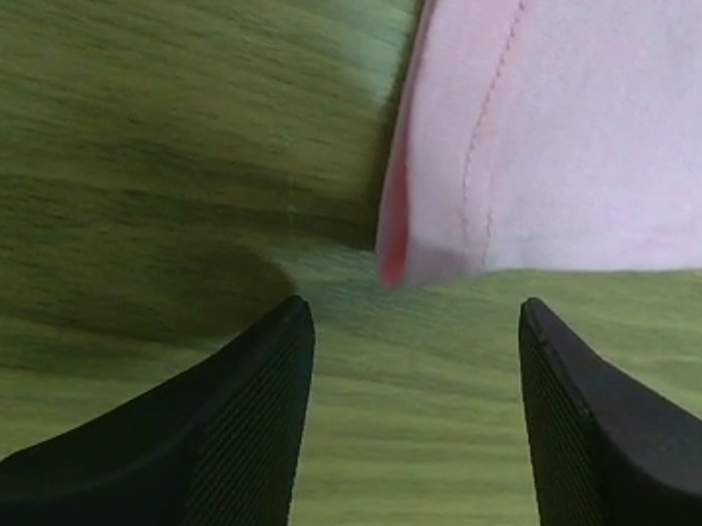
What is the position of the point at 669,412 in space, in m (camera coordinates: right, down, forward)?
(0.037, 0.018, 0.087)

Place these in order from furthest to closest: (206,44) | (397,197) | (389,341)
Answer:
1. (389,341)
2. (397,197)
3. (206,44)

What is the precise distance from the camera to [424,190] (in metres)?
0.15

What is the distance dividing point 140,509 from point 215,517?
2.2 centimetres

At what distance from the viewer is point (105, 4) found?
0.11 meters

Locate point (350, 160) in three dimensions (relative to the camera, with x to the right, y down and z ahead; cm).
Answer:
(0.0, -1.9, 14.0)

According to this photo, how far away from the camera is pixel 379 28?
127mm

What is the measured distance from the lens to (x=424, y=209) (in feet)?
0.49

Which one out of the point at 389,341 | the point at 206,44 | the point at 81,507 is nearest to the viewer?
the point at 81,507

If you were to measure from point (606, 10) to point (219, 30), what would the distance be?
70 millimetres

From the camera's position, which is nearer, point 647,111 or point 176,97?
point 176,97

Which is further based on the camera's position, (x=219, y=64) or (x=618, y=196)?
(x=618, y=196)

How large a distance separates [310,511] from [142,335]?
7.1 cm

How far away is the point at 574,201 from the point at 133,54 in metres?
0.09

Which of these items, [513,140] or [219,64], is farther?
[513,140]

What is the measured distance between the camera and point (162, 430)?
0.09 m

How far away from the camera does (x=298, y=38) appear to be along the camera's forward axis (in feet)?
0.41

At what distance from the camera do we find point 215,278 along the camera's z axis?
145 millimetres

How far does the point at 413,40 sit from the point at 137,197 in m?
0.05

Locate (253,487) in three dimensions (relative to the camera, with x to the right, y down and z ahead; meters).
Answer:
(-0.013, 0.030, 0.107)

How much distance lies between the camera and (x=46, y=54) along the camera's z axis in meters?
0.11

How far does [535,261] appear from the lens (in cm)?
16.9
